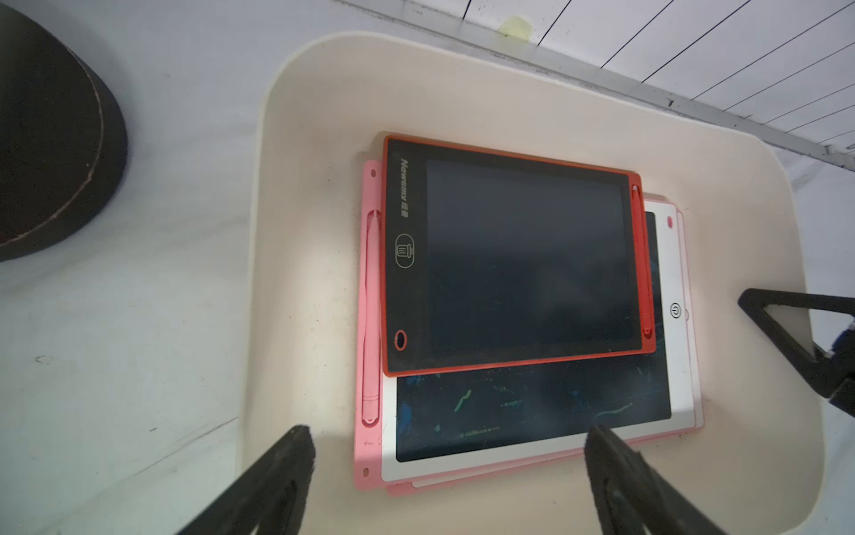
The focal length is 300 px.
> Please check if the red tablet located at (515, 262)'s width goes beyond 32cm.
no
